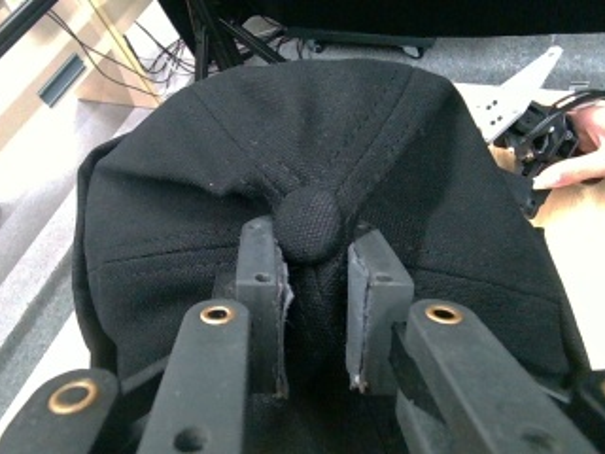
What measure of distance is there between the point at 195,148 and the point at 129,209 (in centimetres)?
2.9

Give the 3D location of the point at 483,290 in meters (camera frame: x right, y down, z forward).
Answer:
(0.047, 0.017, 0.112)

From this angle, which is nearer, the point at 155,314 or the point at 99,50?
the point at 155,314

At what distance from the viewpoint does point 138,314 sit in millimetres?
113

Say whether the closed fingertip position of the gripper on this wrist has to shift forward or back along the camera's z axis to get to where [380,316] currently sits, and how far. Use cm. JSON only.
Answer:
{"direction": "back", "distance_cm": 3.1}

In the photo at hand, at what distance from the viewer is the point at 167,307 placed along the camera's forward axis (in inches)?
4.38

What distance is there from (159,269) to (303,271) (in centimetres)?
4.2

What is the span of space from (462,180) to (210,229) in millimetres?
81

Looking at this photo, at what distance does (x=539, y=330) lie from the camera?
0.116m

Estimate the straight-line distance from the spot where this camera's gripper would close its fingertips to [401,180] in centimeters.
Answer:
3.6

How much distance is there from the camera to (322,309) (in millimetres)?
96

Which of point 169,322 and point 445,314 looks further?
point 169,322

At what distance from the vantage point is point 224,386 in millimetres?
56

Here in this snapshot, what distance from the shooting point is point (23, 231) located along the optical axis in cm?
159.3

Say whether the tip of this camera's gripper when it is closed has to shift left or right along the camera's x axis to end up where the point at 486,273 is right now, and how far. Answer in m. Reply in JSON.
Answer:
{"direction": "right", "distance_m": 0.050}

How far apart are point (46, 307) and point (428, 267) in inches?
62.36

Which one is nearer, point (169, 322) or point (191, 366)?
point (191, 366)

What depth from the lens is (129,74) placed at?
165.4 cm

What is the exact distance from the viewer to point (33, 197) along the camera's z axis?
169.7 cm

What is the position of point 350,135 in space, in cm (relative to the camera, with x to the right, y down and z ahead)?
(1.4, -2.6, 12.0)

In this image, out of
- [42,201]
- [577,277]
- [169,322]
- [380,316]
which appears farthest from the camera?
[42,201]

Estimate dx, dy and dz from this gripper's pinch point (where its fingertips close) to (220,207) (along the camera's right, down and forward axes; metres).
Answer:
(-0.023, -0.013, 0.004)

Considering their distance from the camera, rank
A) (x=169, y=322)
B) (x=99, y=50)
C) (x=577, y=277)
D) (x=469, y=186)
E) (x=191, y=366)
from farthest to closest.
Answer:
(x=99, y=50), (x=577, y=277), (x=469, y=186), (x=169, y=322), (x=191, y=366)

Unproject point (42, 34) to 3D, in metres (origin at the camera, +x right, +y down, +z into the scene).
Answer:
(-0.864, -0.639, 1.282)

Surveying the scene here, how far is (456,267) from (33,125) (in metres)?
1.624

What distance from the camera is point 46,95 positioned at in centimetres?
135.4

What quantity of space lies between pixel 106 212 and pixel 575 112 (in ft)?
1.461
